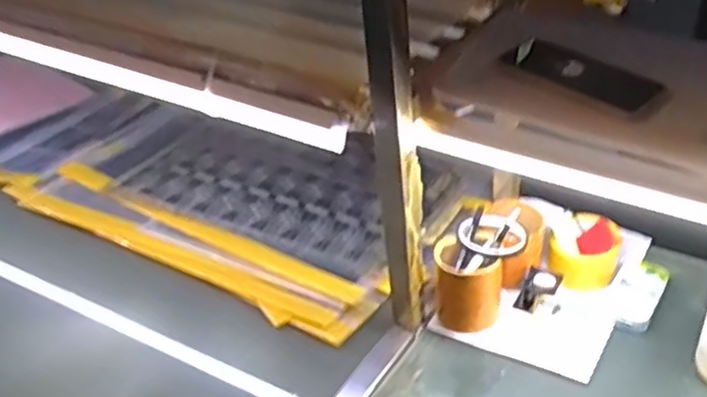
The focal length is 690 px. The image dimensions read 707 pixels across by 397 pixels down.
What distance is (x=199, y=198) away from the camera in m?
1.14

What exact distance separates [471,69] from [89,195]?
76.5 centimetres

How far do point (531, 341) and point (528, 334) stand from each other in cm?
1.0

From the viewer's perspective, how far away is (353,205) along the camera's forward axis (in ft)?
3.52

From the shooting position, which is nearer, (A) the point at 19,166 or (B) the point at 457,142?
(B) the point at 457,142

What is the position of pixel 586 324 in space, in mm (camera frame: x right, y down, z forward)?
(292, 159, 826)

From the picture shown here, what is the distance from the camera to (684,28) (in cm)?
153.2

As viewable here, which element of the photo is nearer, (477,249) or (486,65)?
(486,65)

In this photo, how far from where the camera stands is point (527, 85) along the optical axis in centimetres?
69.6

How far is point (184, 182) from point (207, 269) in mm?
222

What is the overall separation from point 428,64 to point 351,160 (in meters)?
0.48

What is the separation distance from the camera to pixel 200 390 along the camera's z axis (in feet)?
3.92

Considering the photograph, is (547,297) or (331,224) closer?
(547,297)

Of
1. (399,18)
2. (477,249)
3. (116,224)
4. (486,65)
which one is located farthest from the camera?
(116,224)

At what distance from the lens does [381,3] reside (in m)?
0.61

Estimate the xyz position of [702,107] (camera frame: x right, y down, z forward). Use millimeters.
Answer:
(335, -90, 621)

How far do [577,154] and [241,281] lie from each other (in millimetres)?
506

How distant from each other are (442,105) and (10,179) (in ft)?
2.91

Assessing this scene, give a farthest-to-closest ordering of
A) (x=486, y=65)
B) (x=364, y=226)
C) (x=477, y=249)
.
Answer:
(x=364, y=226) → (x=477, y=249) → (x=486, y=65)

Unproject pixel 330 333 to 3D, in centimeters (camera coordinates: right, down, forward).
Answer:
(-2.6, 16.8, 87.0)

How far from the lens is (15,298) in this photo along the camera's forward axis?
1.32m

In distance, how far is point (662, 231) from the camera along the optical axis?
3.057ft

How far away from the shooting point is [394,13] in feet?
2.05
